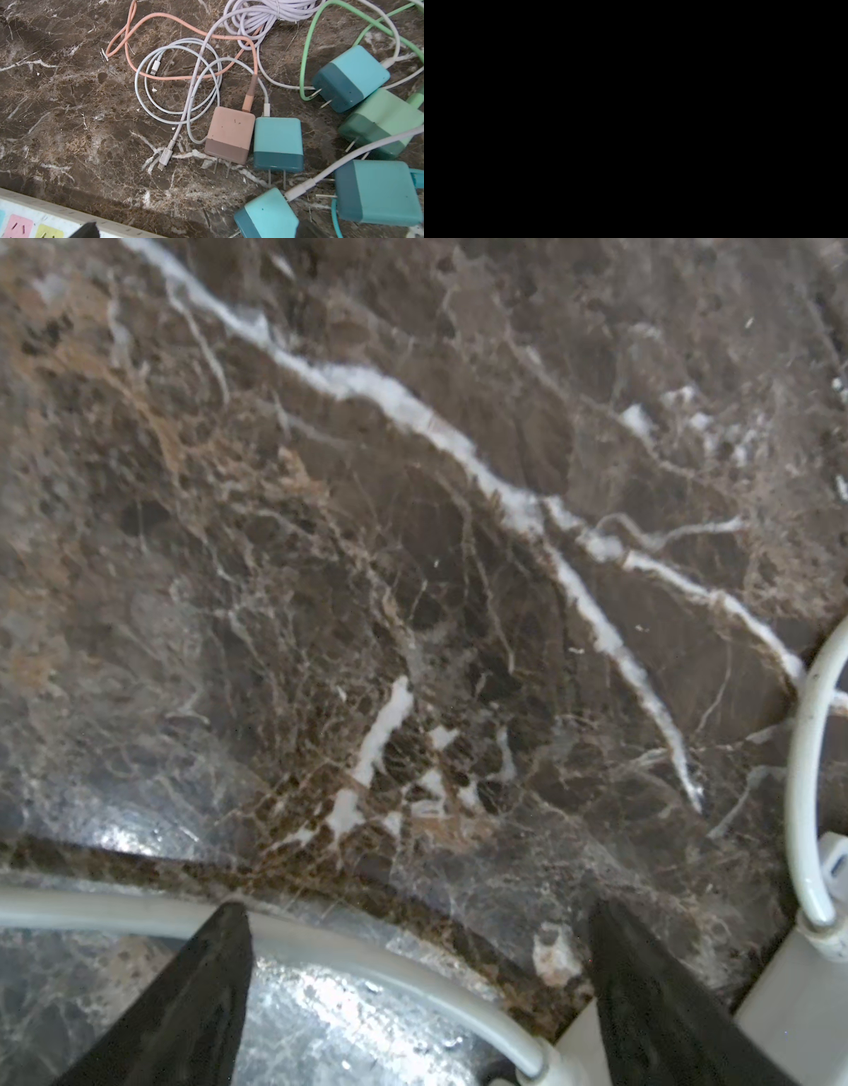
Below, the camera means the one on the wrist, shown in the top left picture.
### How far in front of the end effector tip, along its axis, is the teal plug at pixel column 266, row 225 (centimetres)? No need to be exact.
5

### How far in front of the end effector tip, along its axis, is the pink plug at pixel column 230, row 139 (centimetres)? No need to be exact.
10

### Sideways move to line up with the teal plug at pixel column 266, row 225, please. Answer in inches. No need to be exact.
right 2

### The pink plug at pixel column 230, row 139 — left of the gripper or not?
No.

